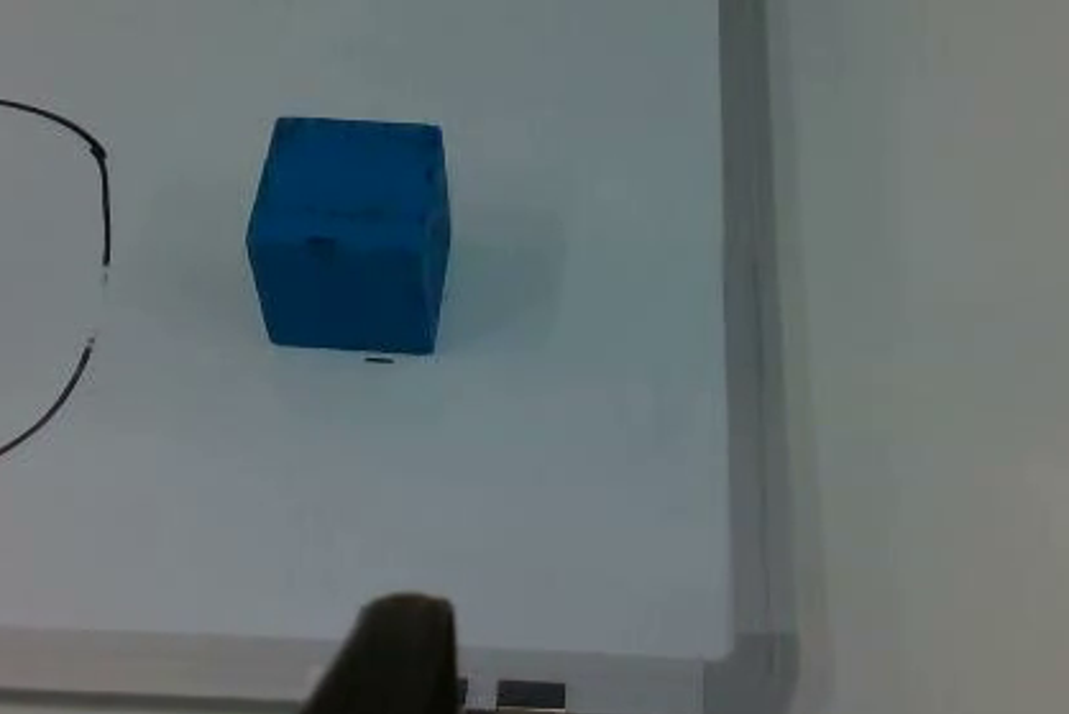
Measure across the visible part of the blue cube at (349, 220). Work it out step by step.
True span ≈ 6.8 cm
Edges: (343, 350), (355, 120)
Span in the image = sqrt((355 - 343)^2 + (350 - 120)^2) = 230 px
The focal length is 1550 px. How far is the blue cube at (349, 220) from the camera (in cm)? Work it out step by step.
Depth = focal length * true span / span in the image = 1550 * 6.8 / 230 = 45.8 cm
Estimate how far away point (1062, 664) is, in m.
0.399
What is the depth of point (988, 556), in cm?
41.9
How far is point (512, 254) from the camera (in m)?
0.485
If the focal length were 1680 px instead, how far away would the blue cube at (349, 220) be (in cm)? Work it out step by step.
Depth = focal length * true span / span in the image = 1680 * 6.8 / 230 = 49.7 cm
